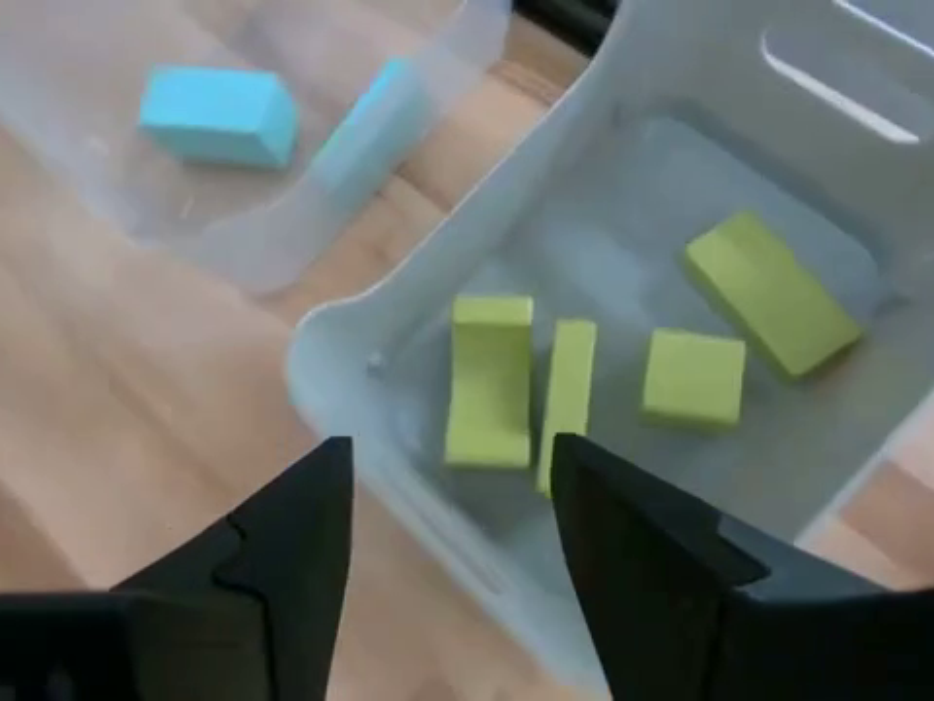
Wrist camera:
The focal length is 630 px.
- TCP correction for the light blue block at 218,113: left 0.088m and up 0.057m
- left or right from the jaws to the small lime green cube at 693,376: right
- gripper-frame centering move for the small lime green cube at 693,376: right 0.088m and down 0.026m
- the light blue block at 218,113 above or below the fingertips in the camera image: above
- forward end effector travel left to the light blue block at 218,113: 0.188m
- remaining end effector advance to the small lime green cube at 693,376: 0.100m
